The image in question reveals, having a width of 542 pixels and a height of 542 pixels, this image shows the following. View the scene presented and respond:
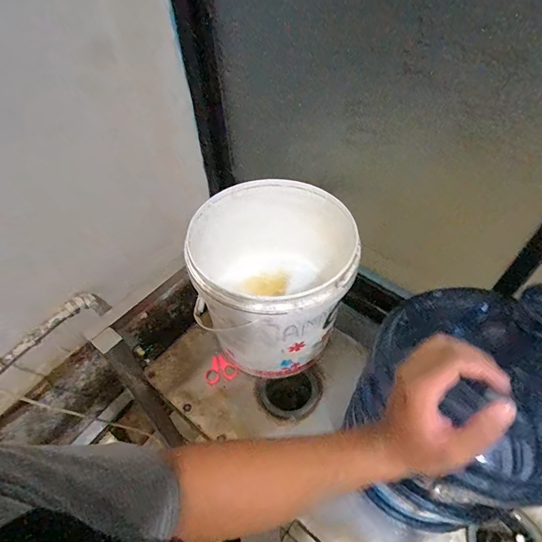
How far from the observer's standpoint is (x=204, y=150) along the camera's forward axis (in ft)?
3.05

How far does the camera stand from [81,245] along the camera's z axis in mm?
916

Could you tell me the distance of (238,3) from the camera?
0.59 meters

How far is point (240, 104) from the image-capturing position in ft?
2.73

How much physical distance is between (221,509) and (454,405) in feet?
0.80

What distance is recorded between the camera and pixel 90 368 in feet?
3.74

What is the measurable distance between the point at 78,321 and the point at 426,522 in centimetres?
95.0

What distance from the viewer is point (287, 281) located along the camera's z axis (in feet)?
2.85

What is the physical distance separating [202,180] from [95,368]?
666 millimetres

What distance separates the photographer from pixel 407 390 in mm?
339

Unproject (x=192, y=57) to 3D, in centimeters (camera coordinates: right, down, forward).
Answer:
(-13.6, -37.0, 65.3)

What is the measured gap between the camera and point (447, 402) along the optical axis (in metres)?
0.32

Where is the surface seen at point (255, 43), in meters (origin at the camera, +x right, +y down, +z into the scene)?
(-0.029, -0.421, 0.695)

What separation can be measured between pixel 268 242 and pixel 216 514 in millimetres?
556

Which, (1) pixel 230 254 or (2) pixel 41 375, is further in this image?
(2) pixel 41 375

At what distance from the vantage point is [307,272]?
869 mm

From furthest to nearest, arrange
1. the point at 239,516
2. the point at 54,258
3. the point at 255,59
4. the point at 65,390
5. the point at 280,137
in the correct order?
the point at 65,390
the point at 280,137
the point at 54,258
the point at 255,59
the point at 239,516

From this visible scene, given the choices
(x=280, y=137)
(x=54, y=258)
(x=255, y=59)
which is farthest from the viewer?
(x=280, y=137)

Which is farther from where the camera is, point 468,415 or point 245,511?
point 245,511

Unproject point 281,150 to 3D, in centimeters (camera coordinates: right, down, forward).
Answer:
(2.8, -32.4, 100.8)

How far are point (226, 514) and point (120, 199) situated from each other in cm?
70.1

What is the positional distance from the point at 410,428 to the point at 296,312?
0.30 metres

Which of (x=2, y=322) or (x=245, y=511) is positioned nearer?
(x=245, y=511)
